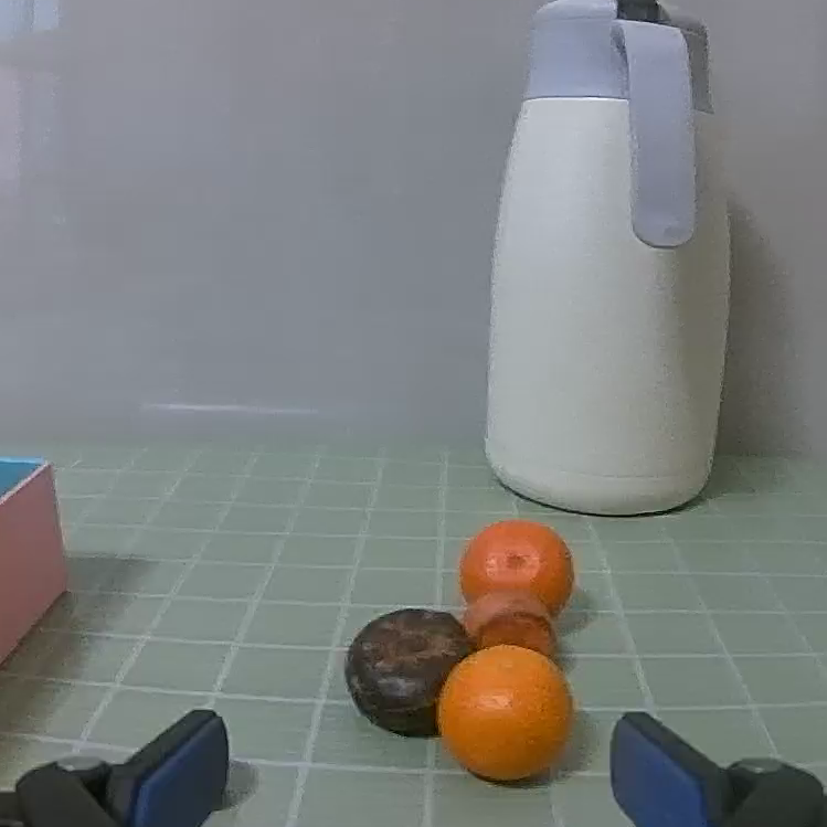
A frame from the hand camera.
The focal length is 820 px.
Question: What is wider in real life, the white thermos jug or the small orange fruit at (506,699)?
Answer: white thermos jug

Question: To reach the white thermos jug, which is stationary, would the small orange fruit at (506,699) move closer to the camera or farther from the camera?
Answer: farther

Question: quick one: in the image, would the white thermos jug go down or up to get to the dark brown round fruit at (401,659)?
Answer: down

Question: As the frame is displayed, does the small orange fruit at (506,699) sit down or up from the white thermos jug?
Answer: down

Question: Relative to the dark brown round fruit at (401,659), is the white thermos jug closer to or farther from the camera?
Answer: farther

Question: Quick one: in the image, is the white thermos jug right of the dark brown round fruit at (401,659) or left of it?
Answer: right

